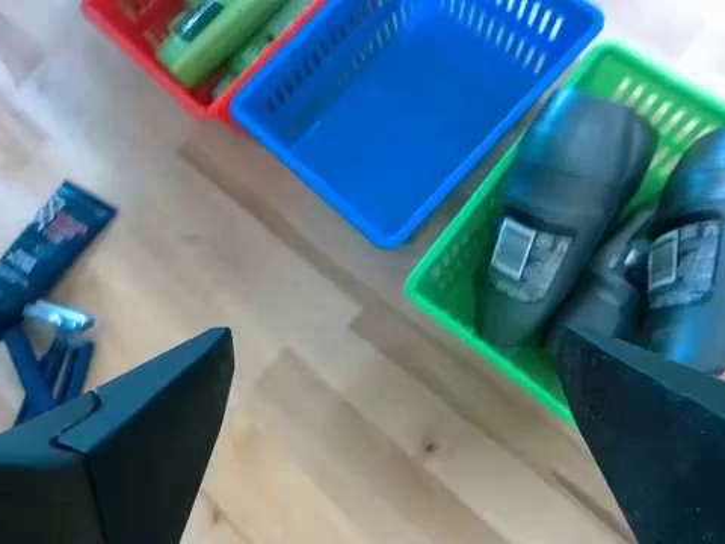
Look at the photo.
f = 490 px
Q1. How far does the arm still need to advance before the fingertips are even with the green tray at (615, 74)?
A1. To be level with the green tray, the gripper must still advance 15.2 centimeters.

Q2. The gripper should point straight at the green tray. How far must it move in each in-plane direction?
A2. For a straight-on approach to the green tray, shift the end effector 10.9 centimeters right and 6.1 centimeters up.

